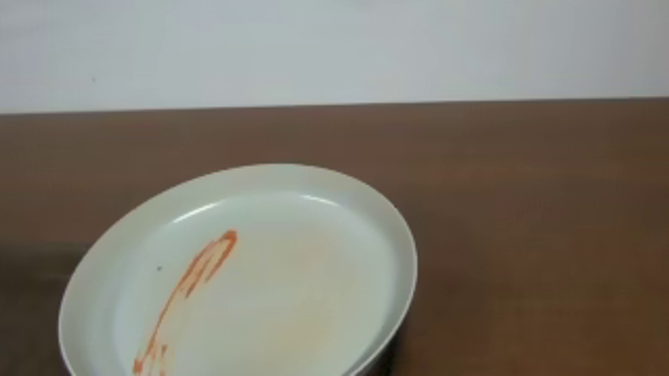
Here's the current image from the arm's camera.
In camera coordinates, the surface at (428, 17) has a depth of 58 cm.
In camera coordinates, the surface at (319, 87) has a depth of 62 cm.
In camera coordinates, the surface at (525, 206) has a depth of 45 cm.
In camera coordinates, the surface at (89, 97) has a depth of 67 cm.
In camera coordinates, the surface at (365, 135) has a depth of 57 cm.
